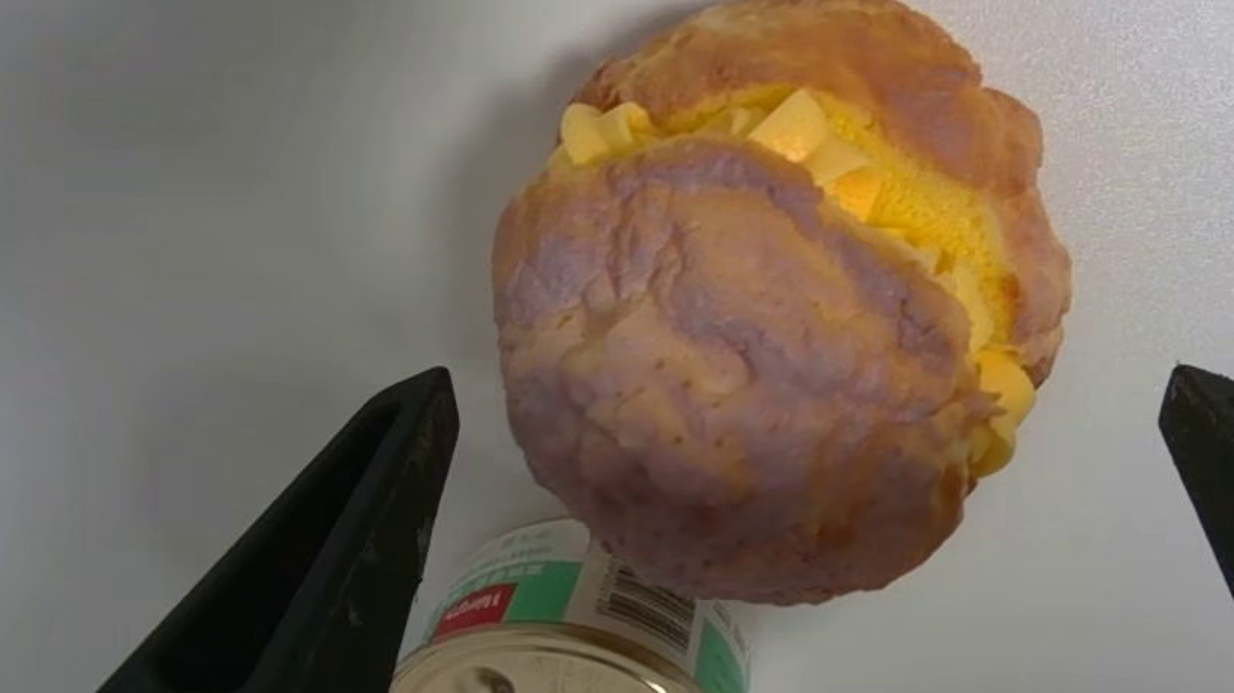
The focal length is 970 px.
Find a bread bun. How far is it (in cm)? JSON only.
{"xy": [784, 260], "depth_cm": 9.9}
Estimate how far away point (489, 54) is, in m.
0.15
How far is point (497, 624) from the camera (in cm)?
14.9
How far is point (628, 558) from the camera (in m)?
0.12
